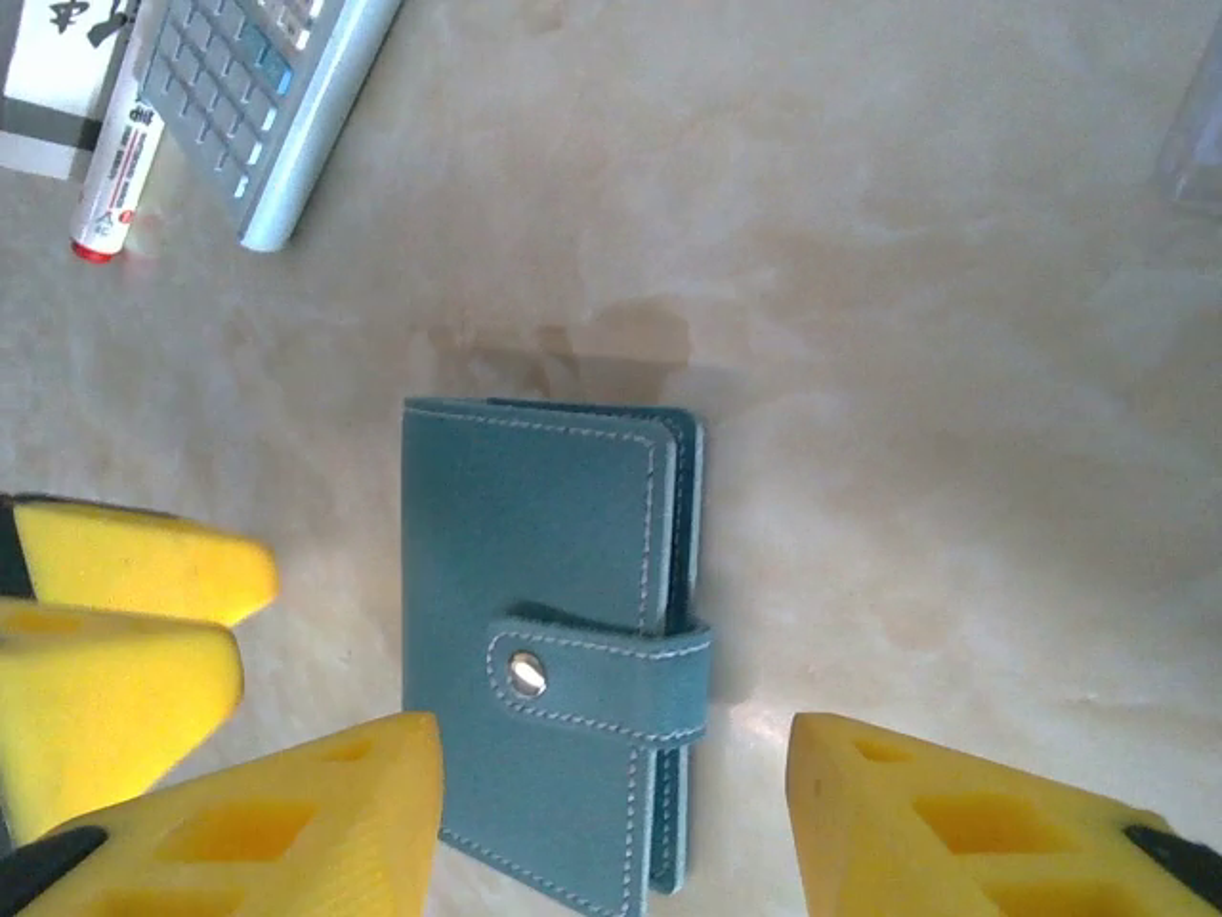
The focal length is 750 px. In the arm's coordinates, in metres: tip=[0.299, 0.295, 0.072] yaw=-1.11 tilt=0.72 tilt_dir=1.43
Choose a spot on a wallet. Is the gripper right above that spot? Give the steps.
Wallet: at (545, 631)
Going straight down, the gripper lands at: (802, 633)
Error right in the picture ≈ -0.047 m
Error up in the picture ≈ -0.001 m
Picture right, in the arm's axes = (cos(yaw), sin(yaw)) = (cos(-1.11), sin(-1.11)) = (0.445, -0.896)
Picture up, in the arm's axes = (-sin(yaw), cos(yaw)) = (0.896, 0.445)
Move = error right × picture right + error up × picture up = -0.047 × (0.445, -0.896) + (-0.001) × (0.896, 0.445) = (-0.022, 0.042) m
Goal = tip + move = (0.299, 0.295) + (-0.022, 0.042) = (0.277, 0.337) m
Length of the move = √((-0.022)² + 0.042²) = 0.047 m
Lined up (within 0.02 m)? 0.047 ≥ 0.02, so no
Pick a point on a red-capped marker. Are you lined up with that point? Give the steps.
Red-capped marker: at (115, 172)
Going straight down, the gripper lands at: (802, 633)
Error right in the picture ≈ -0.239 m
Error up in the picture ≈ 0.125 m
Picture right, in the arm's axes = (cos(yaw), sin(yaw)) = (cos(-1.11), sin(-1.11)) = (0.445, -0.896)
Picture up, in the arm's axes = (-sin(yaw), cos(yaw)) = (0.896, 0.445)
Move = error right × picture right + error up × picture up = -0.239 × (0.445, -0.896) + 0.125 × (0.896, 0.445) = (0.006, 0.270) m
Goal = tip + move = (0.299, 0.295) + (0.006, 0.270) = (0.305, 0.565) m
Length of the move = √(0.006² + 0.270²) = 0.270 m
Lined up (within 0.02 m)? 0.270 ≥ 0.02, so no
